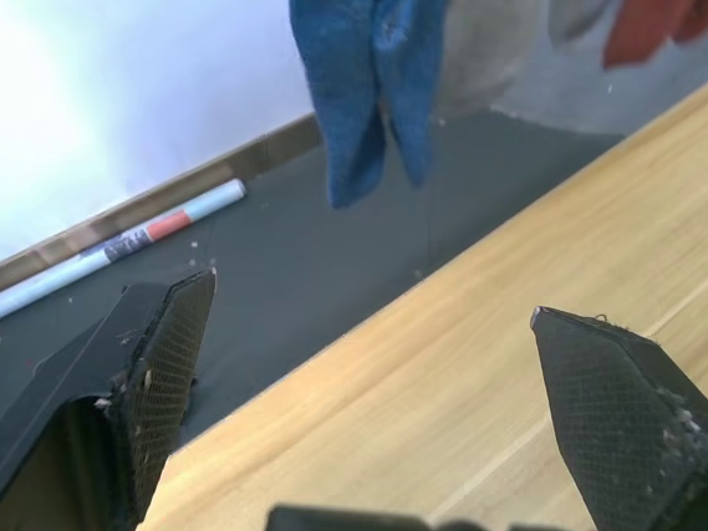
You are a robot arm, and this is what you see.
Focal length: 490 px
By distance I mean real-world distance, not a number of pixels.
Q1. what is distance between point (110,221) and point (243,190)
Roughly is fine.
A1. 0.31 metres

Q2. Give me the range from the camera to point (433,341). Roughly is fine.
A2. 0.28 metres

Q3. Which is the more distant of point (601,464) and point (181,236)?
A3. point (181,236)

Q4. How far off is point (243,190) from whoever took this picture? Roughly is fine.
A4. 1.21 metres

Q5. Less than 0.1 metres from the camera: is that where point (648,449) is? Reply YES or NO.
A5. YES

